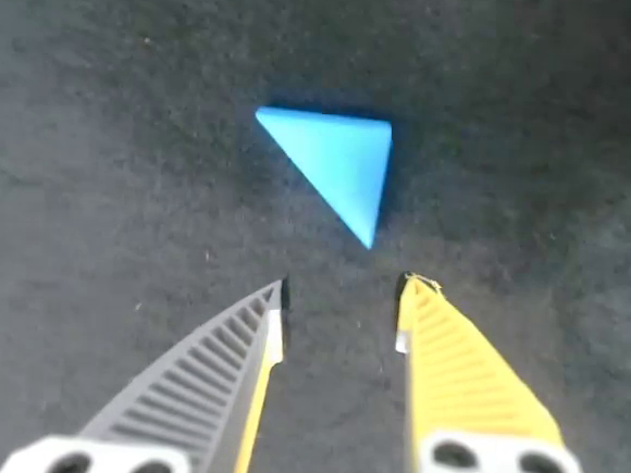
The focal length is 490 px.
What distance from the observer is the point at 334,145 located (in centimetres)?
12.9

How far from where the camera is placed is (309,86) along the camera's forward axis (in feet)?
0.425

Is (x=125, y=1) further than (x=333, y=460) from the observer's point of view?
No

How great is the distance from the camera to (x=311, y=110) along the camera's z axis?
0.132m

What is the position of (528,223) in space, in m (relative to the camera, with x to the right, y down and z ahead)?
(0.061, -0.004, 0.143)

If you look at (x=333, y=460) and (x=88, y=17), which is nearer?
(x=88, y=17)

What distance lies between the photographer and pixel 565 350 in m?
0.160

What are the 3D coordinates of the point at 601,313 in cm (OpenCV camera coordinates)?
(8.7, 2.4, 15.4)

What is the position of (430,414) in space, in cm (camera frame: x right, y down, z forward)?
(2.0, 3.0, 8.6)

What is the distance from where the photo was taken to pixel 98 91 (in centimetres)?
13.4

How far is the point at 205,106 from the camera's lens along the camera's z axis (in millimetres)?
134

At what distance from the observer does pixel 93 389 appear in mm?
183

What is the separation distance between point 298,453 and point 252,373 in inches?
4.02

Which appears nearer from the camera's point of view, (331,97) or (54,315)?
(331,97)

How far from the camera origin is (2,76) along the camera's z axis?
133mm

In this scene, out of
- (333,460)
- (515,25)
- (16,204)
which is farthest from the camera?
(333,460)

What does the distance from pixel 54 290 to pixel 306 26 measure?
117mm

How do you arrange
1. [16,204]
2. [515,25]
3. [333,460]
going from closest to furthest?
1. [515,25]
2. [16,204]
3. [333,460]

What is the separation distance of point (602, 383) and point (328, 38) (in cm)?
13.9

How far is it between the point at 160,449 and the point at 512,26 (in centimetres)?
11.8

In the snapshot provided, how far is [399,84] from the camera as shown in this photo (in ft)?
0.417

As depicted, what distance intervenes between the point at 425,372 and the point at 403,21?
0.083 meters

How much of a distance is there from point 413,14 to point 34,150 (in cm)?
11.2
